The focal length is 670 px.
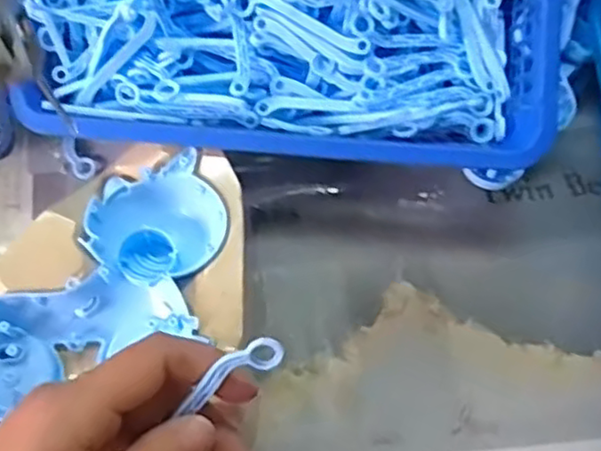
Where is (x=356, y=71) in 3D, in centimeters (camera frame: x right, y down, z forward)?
(3.0, -8.4, 37.2)

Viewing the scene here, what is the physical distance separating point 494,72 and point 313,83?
0.101 metres

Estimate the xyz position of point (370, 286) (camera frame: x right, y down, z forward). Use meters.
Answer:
(0.040, 0.036, 0.390)

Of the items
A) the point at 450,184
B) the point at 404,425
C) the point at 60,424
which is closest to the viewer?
the point at 60,424

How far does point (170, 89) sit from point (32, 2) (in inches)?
3.36

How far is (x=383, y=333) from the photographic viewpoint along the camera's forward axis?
1.256 feet

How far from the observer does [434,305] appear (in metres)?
0.388

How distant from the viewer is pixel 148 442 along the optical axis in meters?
0.240

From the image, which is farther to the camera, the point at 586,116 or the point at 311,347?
the point at 586,116

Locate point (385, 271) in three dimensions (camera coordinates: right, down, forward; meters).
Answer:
(0.049, 0.027, 0.394)

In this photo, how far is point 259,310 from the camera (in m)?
0.385

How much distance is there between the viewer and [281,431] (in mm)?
362

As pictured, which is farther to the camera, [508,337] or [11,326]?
[508,337]

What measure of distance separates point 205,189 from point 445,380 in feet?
0.554

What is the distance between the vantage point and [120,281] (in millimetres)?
346

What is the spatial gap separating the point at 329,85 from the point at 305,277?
4.34 inches

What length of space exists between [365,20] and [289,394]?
0.685ft

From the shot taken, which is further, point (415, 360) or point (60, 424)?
point (415, 360)

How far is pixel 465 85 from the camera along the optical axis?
388 mm

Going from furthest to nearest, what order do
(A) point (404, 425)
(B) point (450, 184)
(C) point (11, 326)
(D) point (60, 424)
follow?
(B) point (450, 184), (A) point (404, 425), (C) point (11, 326), (D) point (60, 424)

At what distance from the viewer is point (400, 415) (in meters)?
0.369

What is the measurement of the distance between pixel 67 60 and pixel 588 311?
1.083ft

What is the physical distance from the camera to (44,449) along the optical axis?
0.710ft
